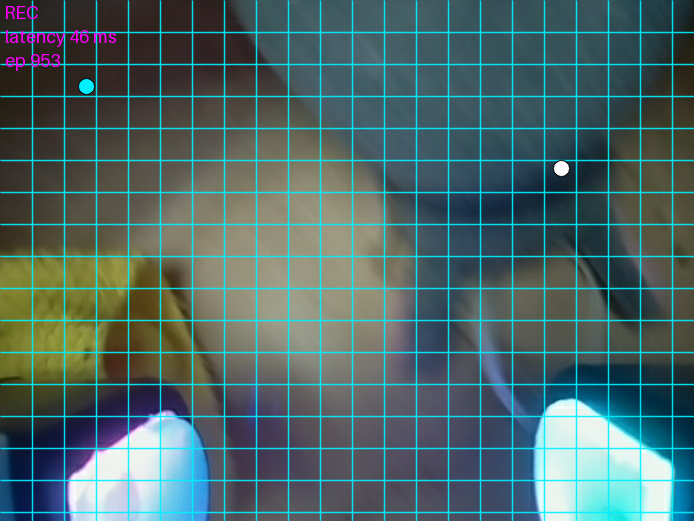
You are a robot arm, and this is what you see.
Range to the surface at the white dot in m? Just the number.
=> 0.060
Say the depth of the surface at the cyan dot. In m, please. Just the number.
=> 0.076
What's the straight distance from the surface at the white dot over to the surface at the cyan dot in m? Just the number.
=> 0.077
